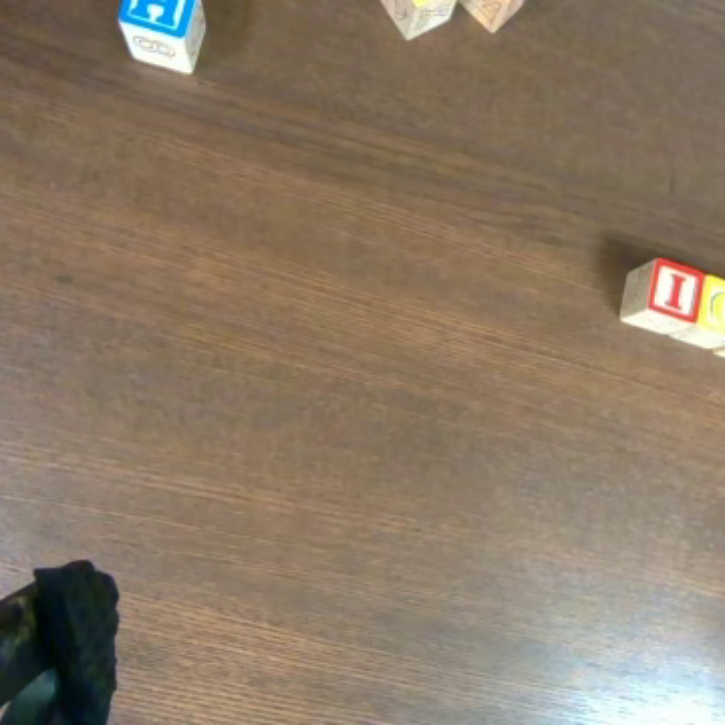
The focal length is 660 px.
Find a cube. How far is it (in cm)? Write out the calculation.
Location: (170, 43)
Edges: (125, 37), (202, 37)
Span in the image = 202 - 125 = 77 px
Actual span: about 3.5 cm
Distance = focal length * actual span / span in the image = 660 * 3.5 / 77 = 30.0 cm
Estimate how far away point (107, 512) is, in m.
0.298
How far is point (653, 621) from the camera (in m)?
0.351
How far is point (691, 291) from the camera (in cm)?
34.9
